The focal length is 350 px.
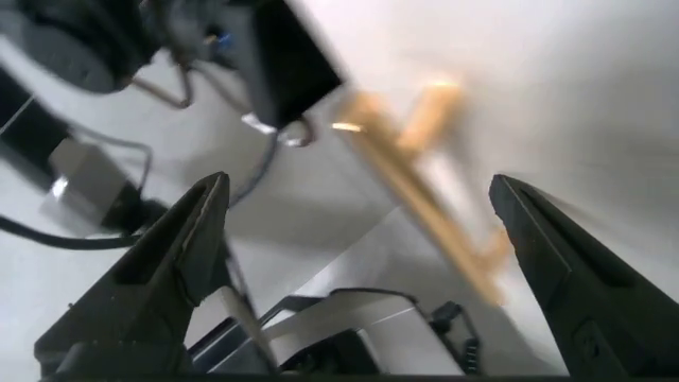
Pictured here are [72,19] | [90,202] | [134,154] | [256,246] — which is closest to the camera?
[72,19]

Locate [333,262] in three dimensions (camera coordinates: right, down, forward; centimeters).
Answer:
(-1.5, 21.2, 102.0)

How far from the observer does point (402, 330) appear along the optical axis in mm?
559

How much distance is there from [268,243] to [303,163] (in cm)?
25.5

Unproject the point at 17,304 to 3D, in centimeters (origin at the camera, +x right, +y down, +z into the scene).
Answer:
(-65.4, 23.2, 70.2)

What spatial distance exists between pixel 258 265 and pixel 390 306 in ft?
1.514

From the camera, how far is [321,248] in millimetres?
970

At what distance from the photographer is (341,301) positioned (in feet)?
2.193

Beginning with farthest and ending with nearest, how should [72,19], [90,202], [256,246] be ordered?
[256,246], [90,202], [72,19]

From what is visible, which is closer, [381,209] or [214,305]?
[214,305]

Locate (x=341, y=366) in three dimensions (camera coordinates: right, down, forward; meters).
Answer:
(0.004, 0.309, 0.607)

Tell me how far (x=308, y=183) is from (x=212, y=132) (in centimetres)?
24.5

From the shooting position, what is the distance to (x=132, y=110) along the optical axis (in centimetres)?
60.1

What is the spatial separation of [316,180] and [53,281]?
0.581 meters

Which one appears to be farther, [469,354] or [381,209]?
[381,209]

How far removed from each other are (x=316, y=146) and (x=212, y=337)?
44.1 centimetres

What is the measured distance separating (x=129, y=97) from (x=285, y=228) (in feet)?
1.477

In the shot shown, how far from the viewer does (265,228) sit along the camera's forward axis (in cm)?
86.4

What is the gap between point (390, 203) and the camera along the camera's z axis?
942 mm

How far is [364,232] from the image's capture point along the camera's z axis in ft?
3.211

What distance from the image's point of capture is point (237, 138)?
2.263 ft

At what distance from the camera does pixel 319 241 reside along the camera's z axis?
0.950 m

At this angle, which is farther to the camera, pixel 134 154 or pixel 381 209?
pixel 381 209
